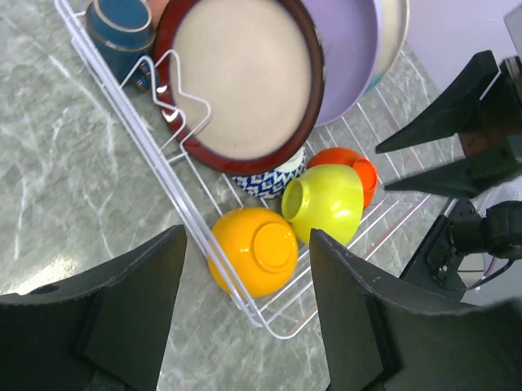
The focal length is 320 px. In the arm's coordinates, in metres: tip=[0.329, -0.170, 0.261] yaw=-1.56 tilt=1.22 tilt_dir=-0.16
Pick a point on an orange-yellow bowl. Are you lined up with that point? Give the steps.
Orange-yellow bowl: at (256, 239)
Spot straight below the gripper: (161, 270)
Offset right in the picture ≈ 0.080 m
Offset up in the picture ≈ 0.030 m
Picture right, in the arm's axes = (cos(yaw), sin(yaw)) = (cos(-1.56), sin(-1.56)) = (0.011, -1.000)
Picture up, in the arm's axes = (-sin(yaw), cos(yaw)) = (1.000, 0.011)
Move = offset right · picture right + offset up · picture up = 0.080 · (0.011, -1.000) + 0.030 · (1.000, 0.011) = (0.031, -0.080) m
New position = tip + move = (0.329, -0.170) + (0.031, -0.080) = (0.360, -0.250) m
Length of the move = √(0.031² + (-0.080)²) = 0.086 m
Lined up (within 0.02 m)? 0.086 ≥ 0.02, so no
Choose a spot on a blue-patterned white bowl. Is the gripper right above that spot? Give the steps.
Blue-patterned white bowl: at (267, 185)
Spot straight below the gripper: (161, 270)
Offset right in the picture ≈ 0.107 m
Offset up in the picture ≈ 0.104 m
Picture right, in the arm's axes = (cos(yaw), sin(yaw)) = (cos(-1.56), sin(-1.56)) = (0.011, -1.000)
Picture up, in the arm's axes = (-sin(yaw), cos(yaw)) = (1.000, 0.011)
Move = offset right · picture right + offset up · picture up = 0.107 · (0.011, -1.000) + 0.104 · (1.000, 0.011) = (0.105, -0.106) m
New position = tip + move = (0.329, -0.170) + (0.105, -0.106) = (0.434, -0.276) m
Length of the move = √(0.105² + (-0.106)²) = 0.149 m
Lined up (within 0.02 m)? 0.149 ≥ 0.02, so no
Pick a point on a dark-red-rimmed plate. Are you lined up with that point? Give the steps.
Dark-red-rimmed plate: at (250, 53)
Spot straight below the gripper: (161, 270)
Offset right in the picture ≈ 0.041 m
Offset up in the picture ≈ 0.202 m
Picture right, in the arm's axes = (cos(yaw), sin(yaw)) = (cos(-1.56), sin(-1.56)) = (0.011, -1.000)
Picture up, in the arm's axes = (-sin(yaw), cos(yaw)) = (1.000, 0.011)
Move = offset right · picture right + offset up · picture up = 0.041 · (0.011, -1.000) + 0.202 · (1.000, 0.011) = (0.202, -0.039) m
New position = tip + move = (0.329, -0.170) + (0.202, -0.039) = (0.531, -0.209) m
Length of the move = √(0.202² + (-0.039)²) = 0.206 m
Lined up (within 0.02 m)? 0.206 ≥ 0.02, so no
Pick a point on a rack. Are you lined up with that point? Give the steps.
Rack: at (283, 313)
Spot straight below the gripper: (161, 270)
Offset right in the picture ≈ 0.161 m
Offset up in the picture ≈ -0.048 m
Picture right, in the arm's axes = (cos(yaw), sin(yaw)) = (cos(-1.56), sin(-1.56)) = (0.011, -1.000)
Picture up, in the arm's axes = (-sin(yaw), cos(yaw)) = (1.000, 0.011)
Move = offset right · picture right + offset up · picture up = 0.161 · (0.011, -1.000) + (-0.048) · (1.000, 0.011) = (-0.046, -0.162) m
New position = tip + move = (0.329, -0.170) + (-0.046, -0.162) = (0.283, -0.332) m
Length of the move = √((-0.046)² + (-0.162)²) = 0.168 m
Lined up (within 0.02 m)? 0.168 ≥ 0.02, so no
